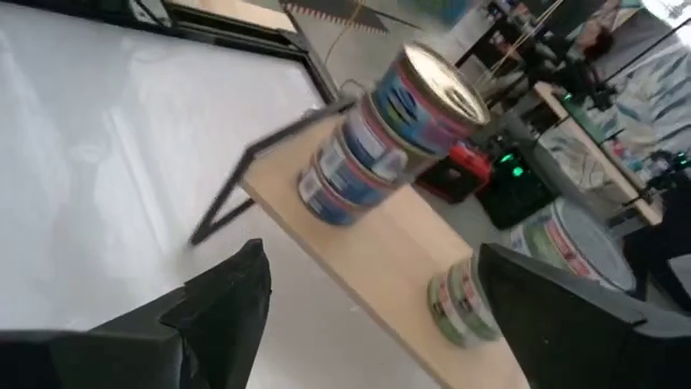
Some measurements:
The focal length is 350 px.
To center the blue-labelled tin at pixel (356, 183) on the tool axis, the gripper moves 0.3 centimetres to the left and 3.9 centimetres down.
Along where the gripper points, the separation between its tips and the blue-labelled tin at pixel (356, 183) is 18.9 centimetres.
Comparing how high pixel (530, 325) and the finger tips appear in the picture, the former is lower.
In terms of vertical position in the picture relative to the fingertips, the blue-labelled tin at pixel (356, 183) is further up.
